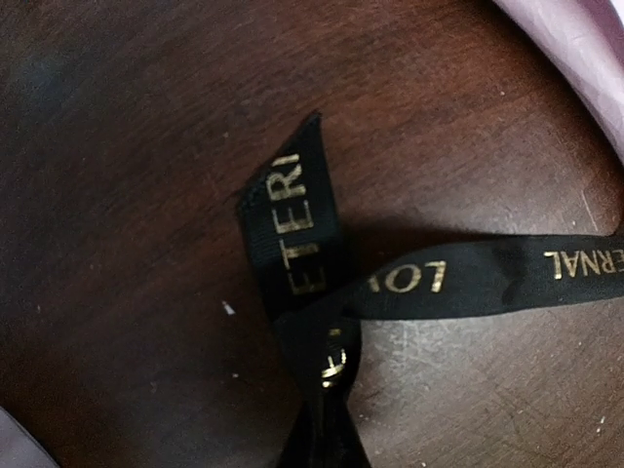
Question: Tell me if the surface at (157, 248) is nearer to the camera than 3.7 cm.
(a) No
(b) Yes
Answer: a

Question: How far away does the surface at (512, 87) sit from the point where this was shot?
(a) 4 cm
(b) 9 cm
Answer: b

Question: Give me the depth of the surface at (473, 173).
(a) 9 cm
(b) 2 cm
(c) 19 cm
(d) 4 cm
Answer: a

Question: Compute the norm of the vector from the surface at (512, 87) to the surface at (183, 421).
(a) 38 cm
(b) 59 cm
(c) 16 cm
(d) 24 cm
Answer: c

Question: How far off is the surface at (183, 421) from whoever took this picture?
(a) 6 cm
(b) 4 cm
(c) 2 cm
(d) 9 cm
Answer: d

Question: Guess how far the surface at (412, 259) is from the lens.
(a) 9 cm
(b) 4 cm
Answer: a

